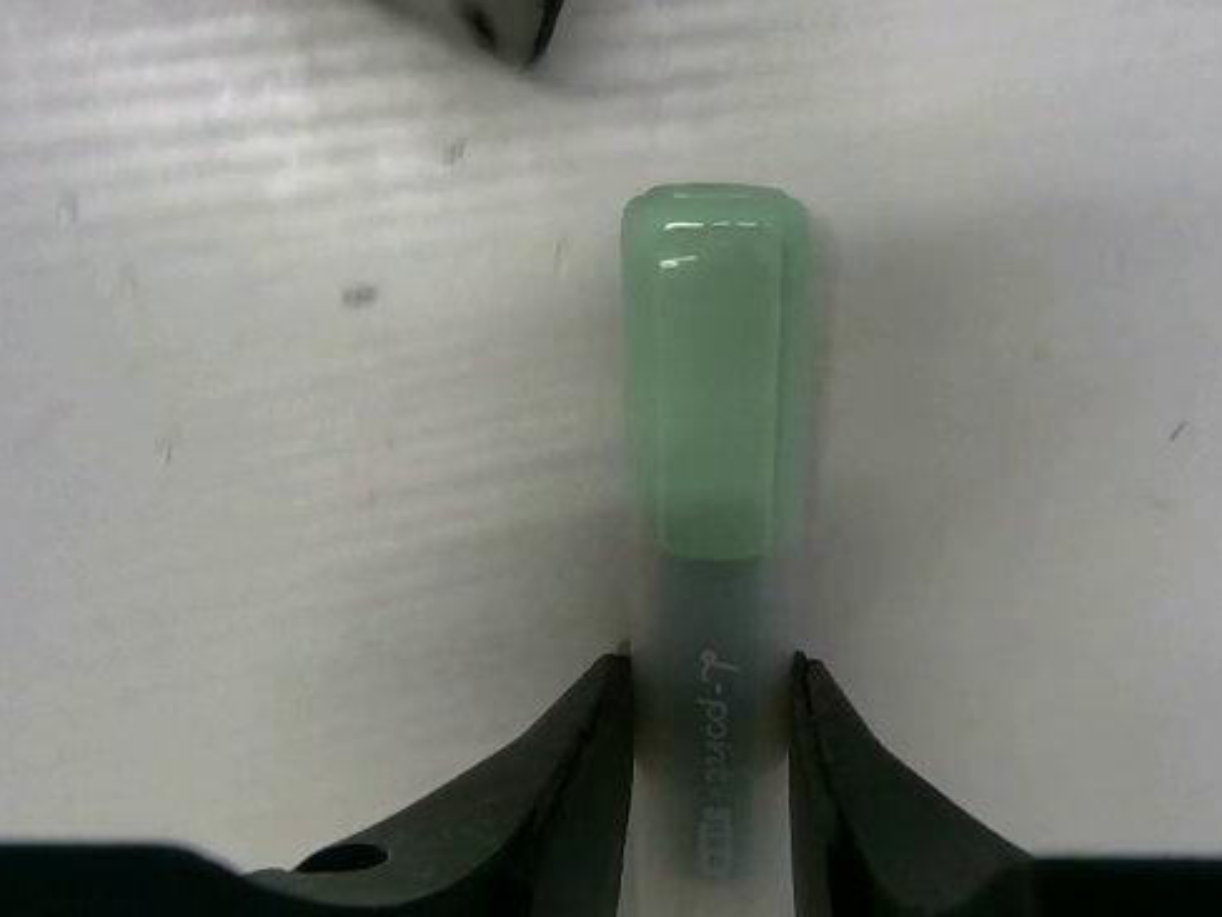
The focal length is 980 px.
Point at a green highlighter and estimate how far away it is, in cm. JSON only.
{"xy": [717, 259], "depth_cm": 11.5}
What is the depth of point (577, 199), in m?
0.129
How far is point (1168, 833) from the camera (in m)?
0.178
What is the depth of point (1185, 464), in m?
0.154
